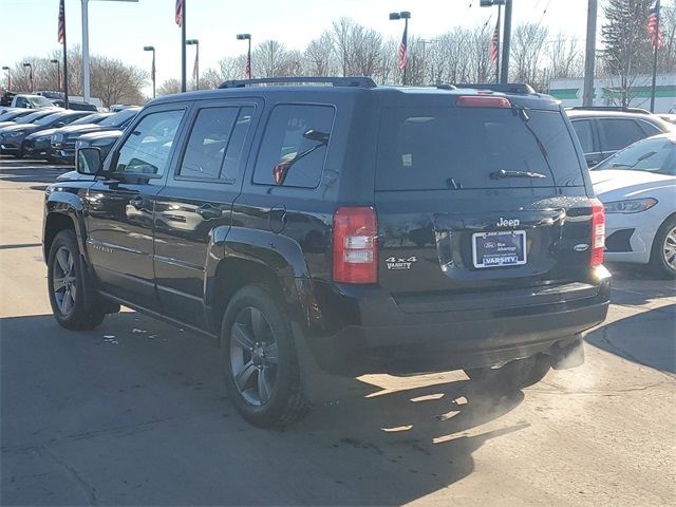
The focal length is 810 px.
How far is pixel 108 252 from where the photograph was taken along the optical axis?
6.17 meters

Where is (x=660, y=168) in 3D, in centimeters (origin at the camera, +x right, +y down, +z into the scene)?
(387, -102, 975)

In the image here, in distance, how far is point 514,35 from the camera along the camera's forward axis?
65.1 metres

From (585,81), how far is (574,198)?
17962 mm

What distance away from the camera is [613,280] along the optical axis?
9.19 meters

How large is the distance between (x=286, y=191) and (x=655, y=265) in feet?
19.9

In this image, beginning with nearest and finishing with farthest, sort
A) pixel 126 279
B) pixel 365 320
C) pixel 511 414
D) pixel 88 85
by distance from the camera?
pixel 365 320 → pixel 511 414 → pixel 126 279 → pixel 88 85

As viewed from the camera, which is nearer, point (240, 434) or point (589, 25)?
point (240, 434)

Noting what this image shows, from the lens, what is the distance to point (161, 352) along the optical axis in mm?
6223

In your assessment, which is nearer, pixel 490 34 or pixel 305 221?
pixel 305 221

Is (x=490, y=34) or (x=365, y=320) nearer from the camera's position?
(x=365, y=320)

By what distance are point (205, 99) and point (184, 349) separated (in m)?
2.01

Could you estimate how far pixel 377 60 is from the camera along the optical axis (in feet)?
154

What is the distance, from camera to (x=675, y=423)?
16.1 ft

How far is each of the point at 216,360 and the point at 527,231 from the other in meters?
2.68

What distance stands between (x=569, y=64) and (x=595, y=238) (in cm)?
7095

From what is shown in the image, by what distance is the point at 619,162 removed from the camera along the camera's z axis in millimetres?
10359

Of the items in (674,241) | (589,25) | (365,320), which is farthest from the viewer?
(589,25)

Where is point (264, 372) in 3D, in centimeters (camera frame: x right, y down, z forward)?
(-42, 68, 466)

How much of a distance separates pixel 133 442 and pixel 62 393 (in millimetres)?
1013

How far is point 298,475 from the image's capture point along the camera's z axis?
404cm

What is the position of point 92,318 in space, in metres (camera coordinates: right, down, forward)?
(-2.03, 0.54, 6.71)

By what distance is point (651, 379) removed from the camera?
570 centimetres
